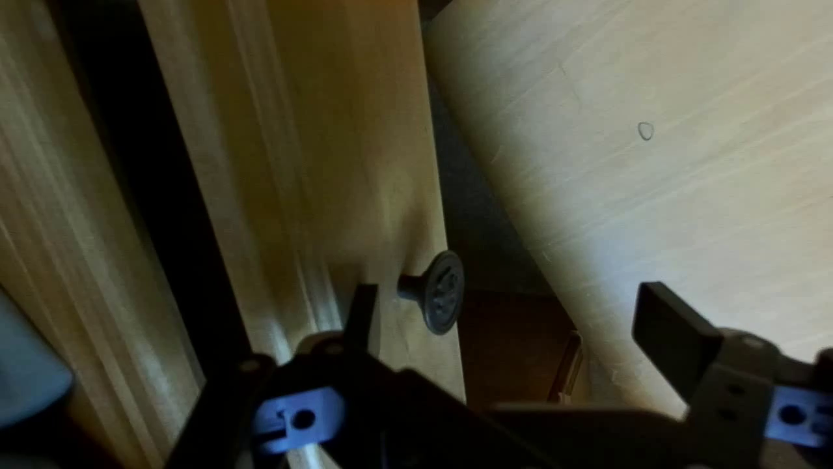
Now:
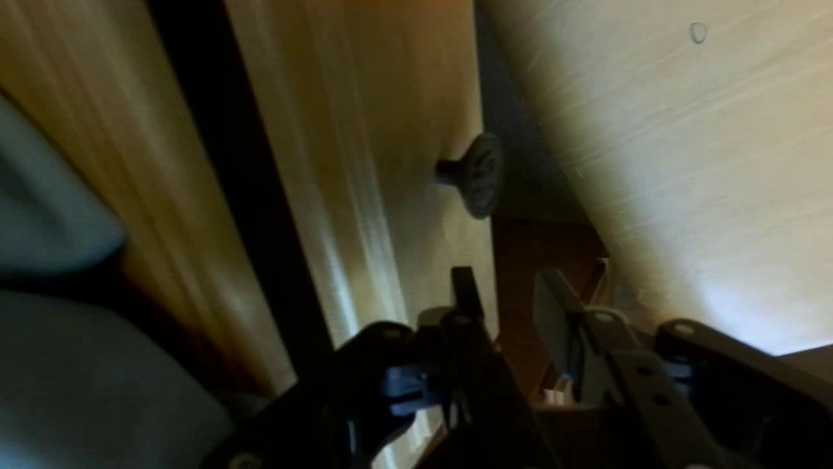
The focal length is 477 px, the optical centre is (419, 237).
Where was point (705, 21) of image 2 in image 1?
[651, 121]
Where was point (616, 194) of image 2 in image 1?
[583, 277]
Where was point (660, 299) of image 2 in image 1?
[633, 380]
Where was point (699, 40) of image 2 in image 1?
[647, 137]
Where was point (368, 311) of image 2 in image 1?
hidden
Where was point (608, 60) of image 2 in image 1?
[566, 154]
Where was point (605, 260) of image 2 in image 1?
[580, 333]
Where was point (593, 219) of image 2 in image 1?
[563, 301]
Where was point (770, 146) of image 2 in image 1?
[721, 233]
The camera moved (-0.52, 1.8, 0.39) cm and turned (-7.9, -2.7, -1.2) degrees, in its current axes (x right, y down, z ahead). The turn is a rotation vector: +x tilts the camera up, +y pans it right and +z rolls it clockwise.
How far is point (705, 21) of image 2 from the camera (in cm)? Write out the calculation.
Match in image 1: (651, 121)
Lens distortion: small
Without the rotation = (651, 121) rotated by (7.9, 2.7, 1.2) degrees = (694, 50)
Shift in y = 50 − 21 = 29 px
Pixels from centre = 50 − 237 = -187 px
Depth = (focal length × move down − pixels from centre × move ahead) ÷ shift = (477 × 1.8 − (-187) × 0.39) ÷ 29 = (858.6 − (-72.93)) ÷ 29 = 931.53 ÷ 29 = 32.1 cm
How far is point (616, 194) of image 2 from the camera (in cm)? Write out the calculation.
Match in image 1: (583, 277)
Lens distortion: small
Without the rotation = (583, 277) rotated by (7.9, 2.7, 1.2) degrees = (608, 215)
Shift in y = 215 − 194 = 21 px
Pixels from centre = 215 − 237 = -22 px
Depth = (focal length × move down − pixels from centre × move ahead) ÷ shift = (477 × 1.8 − (-22) × 0.39) ÷ 21 = (858.6 − (-8.58)) ÷ 21 = 867.18 ÷ 21 = 41.3 cm
